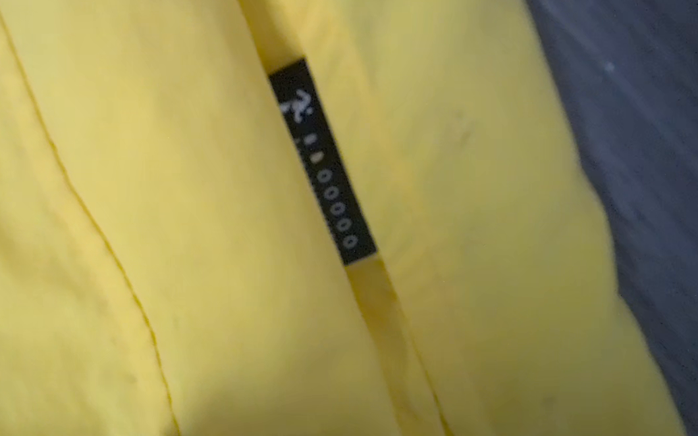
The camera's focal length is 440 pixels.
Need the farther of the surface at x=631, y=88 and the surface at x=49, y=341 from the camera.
surface at x=631, y=88
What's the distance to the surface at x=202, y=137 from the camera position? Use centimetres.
7.6
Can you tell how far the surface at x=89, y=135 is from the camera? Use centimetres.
7.2
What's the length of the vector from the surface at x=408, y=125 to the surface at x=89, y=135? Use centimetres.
5.9
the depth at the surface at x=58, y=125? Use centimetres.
7.1
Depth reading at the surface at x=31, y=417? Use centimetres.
7.7
